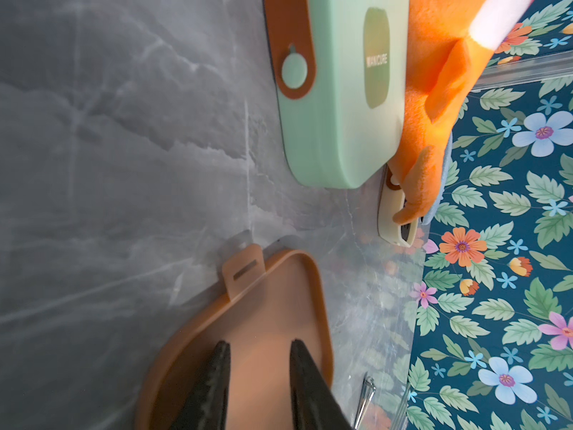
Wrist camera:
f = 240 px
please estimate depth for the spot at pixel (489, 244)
roughly 60.6 centimetres
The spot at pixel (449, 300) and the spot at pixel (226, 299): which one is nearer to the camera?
the spot at pixel (226, 299)
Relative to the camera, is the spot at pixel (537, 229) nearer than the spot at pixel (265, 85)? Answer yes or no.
no
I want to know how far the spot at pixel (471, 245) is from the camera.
roughly 62.2 centimetres
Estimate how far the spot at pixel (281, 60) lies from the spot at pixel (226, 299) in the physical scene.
roughly 9.1 centimetres
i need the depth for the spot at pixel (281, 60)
roughly 9.7 centimetres
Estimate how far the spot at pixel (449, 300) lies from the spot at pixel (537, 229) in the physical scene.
roughly 22.4 centimetres
